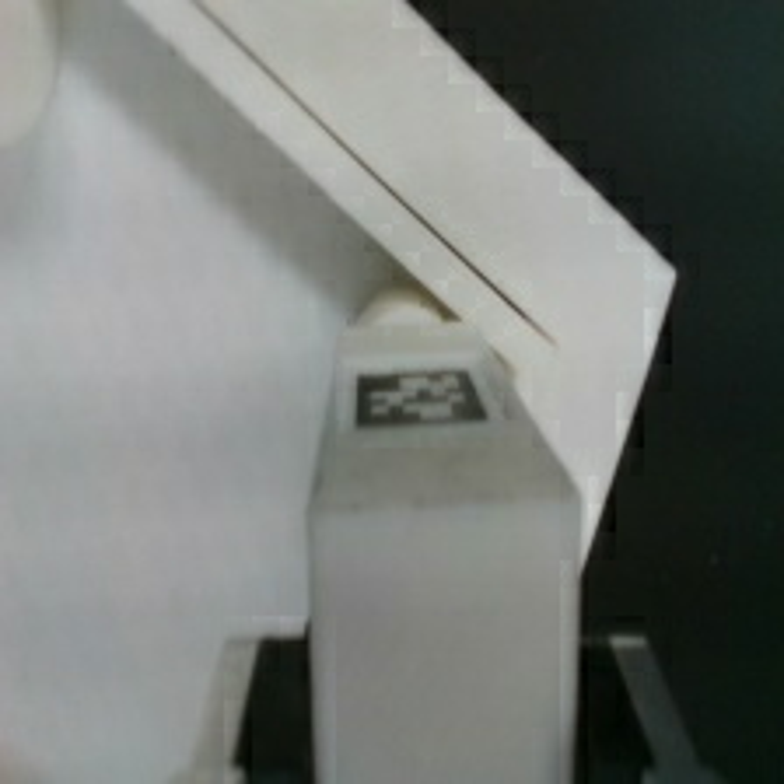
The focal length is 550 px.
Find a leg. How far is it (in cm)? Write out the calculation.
Pixel: (439, 526)
Endpoints: (313, 539), (579, 539)
Size in pixels = 579 - 313 = 266 px
True size ~ 3.1 cm
Distance = focal length * true size / size in pixels = 550 * 3.1 / 266 = 6.4 cm
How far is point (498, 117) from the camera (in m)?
0.12
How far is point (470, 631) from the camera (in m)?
0.06
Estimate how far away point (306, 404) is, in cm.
15.1
